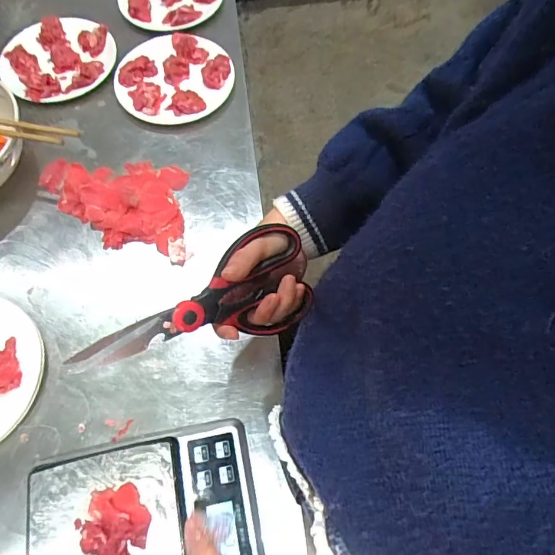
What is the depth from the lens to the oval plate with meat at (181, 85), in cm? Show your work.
Edge pixels: (113, 82), (235, 82)
Actual span across the line of sight ≈ 18.2 cm
Span in pixels = 235 - 113 = 122 px
Focal length ≈ 440 px
Distance = focal length * actual span / span in pixels = 440 * 18.2 / 122 = 65.6 cm
